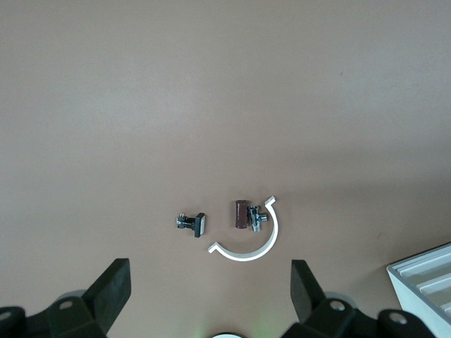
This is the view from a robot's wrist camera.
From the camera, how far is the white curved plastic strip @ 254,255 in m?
0.644 meters
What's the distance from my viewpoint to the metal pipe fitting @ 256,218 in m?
0.625 meters
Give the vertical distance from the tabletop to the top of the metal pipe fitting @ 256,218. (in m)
0.018 meters
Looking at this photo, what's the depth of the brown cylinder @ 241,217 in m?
0.621 meters
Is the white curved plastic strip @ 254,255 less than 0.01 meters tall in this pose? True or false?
false
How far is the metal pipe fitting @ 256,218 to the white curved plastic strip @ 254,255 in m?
0.092 meters
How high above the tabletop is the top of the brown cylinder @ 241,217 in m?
0.024 meters
